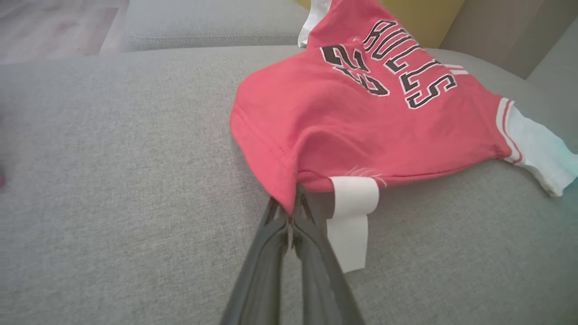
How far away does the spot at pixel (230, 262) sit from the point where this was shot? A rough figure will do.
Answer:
Its depth is about 13 cm.
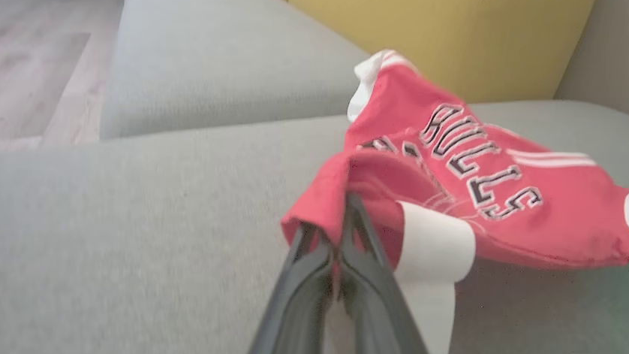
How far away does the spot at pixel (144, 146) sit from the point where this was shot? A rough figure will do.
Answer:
Its depth is about 39 cm.
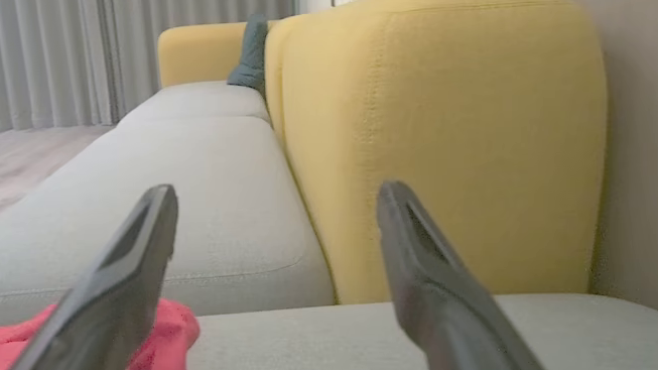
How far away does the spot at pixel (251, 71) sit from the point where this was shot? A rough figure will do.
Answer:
Its depth is about 236 cm.
